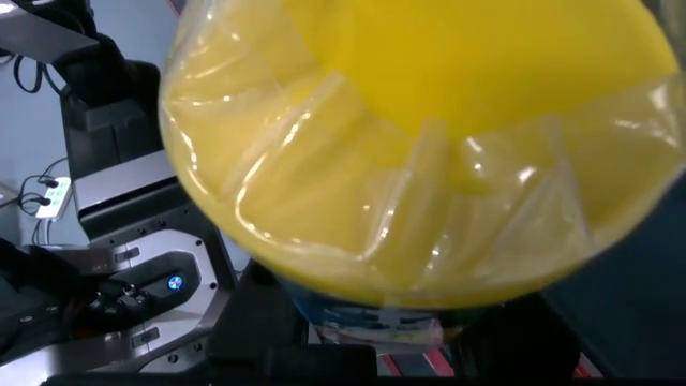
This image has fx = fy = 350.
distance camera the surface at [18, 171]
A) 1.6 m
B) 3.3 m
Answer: A
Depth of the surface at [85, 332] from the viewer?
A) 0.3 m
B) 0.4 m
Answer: B
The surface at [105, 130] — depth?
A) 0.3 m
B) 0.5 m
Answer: B
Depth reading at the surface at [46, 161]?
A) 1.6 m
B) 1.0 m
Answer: A
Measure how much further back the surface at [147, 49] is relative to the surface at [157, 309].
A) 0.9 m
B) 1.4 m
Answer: B
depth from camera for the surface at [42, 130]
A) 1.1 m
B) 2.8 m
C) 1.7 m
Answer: C
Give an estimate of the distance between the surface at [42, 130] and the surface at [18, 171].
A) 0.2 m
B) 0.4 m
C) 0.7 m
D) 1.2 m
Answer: A
